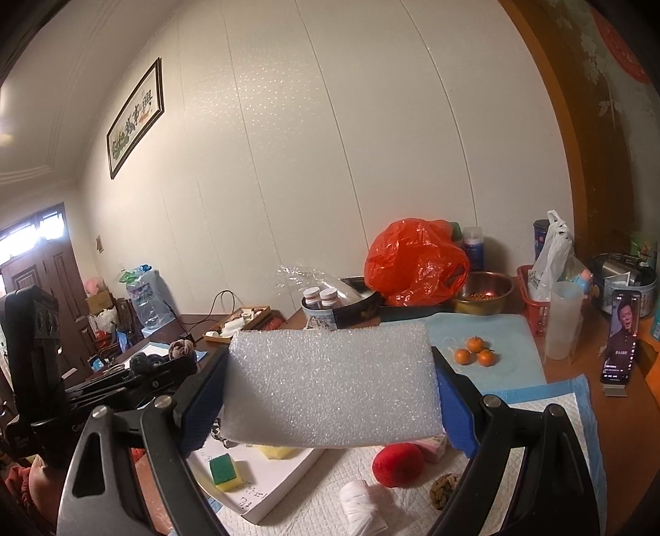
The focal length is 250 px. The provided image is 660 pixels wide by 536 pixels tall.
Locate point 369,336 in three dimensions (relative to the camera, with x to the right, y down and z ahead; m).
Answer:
(0.018, 0.025, 0.108)

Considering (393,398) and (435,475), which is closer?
(393,398)

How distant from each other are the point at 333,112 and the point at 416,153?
31.9 centimetres

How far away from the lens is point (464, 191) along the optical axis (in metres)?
0.69

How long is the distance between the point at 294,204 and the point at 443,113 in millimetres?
639

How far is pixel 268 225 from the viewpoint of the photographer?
3.385 ft

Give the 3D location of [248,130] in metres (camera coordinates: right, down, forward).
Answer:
(-0.335, -0.619, 0.900)

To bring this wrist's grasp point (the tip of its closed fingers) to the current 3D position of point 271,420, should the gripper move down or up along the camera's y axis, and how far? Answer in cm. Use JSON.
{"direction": "down", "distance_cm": 2.1}

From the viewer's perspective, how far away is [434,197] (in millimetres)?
735

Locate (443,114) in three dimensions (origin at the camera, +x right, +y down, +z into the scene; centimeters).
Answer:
(36.2, -51.5, 61.4)

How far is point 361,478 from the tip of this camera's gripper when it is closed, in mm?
291

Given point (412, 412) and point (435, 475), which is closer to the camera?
point (412, 412)

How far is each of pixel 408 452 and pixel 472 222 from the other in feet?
2.32

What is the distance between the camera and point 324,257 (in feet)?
3.21

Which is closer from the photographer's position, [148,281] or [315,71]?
[315,71]

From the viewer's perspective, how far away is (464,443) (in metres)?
0.06

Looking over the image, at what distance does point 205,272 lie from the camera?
4.324 feet

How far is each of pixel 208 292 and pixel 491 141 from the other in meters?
1.52

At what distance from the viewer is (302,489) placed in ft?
0.90

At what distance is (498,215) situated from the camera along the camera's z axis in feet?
2.16

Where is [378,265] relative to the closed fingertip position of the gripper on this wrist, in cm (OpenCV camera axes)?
(12.8, -7.1, 52.2)

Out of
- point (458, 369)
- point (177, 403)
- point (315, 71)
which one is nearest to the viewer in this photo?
point (177, 403)

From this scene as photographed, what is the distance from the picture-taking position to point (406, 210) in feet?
2.58

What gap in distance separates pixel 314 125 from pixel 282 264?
0.58m

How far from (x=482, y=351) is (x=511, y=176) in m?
0.56

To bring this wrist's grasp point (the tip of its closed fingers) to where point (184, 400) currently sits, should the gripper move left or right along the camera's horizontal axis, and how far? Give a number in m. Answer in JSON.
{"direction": "left", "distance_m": 0.051}

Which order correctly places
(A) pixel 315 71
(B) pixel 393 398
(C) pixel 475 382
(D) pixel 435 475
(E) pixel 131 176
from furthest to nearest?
(E) pixel 131 176 > (A) pixel 315 71 > (C) pixel 475 382 > (D) pixel 435 475 > (B) pixel 393 398
